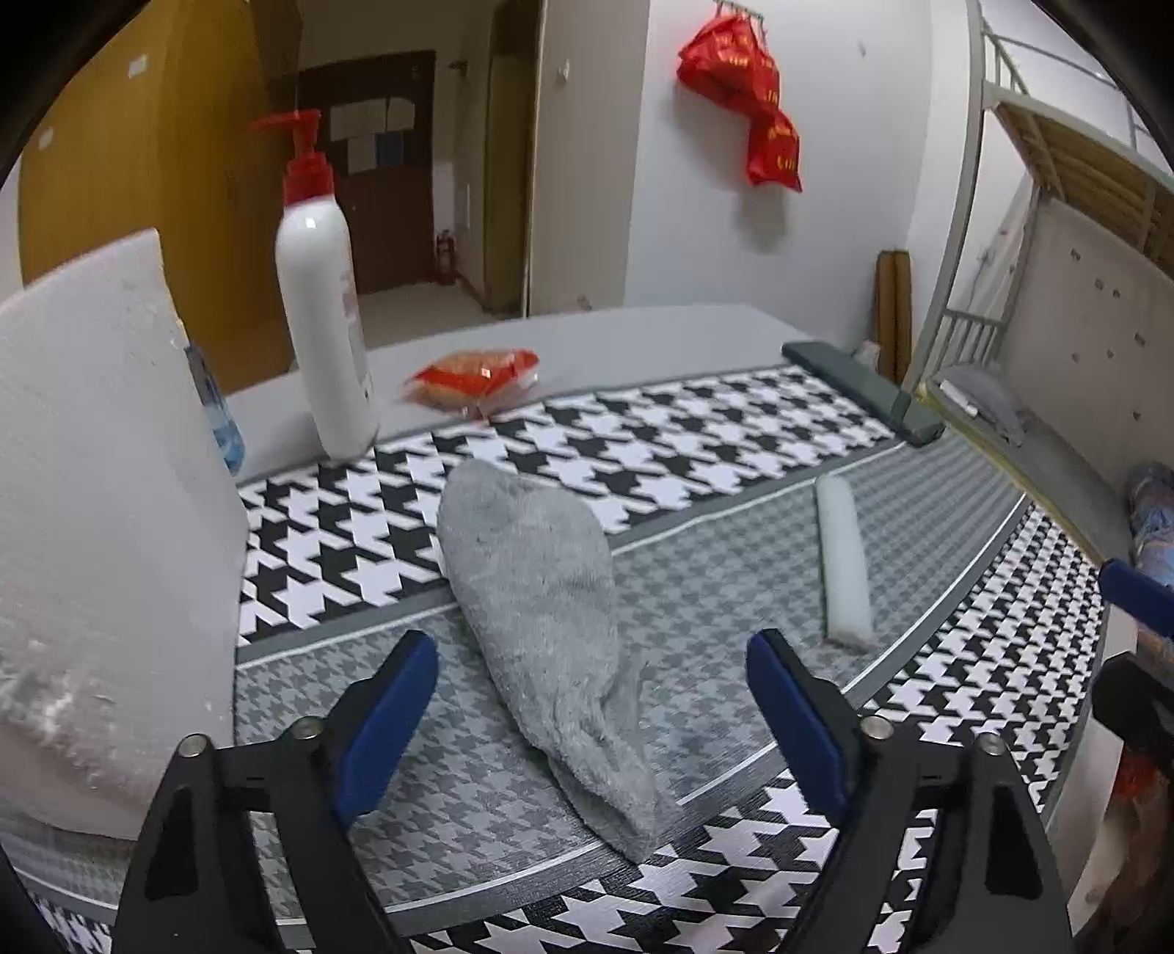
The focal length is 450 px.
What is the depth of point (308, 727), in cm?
6.5
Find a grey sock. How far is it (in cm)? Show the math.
Position in the image: (527, 558)
Edges: (493, 678), (626, 641)
Apparent span = √((626 - 493)² + (678 - 641)²) = 138 px
True span ≈ 4.2 cm
Depth = focal length × true span / apparent span = 450 × 4.2 / 138 = 13.7 cm
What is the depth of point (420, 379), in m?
0.28
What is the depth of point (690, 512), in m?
0.22
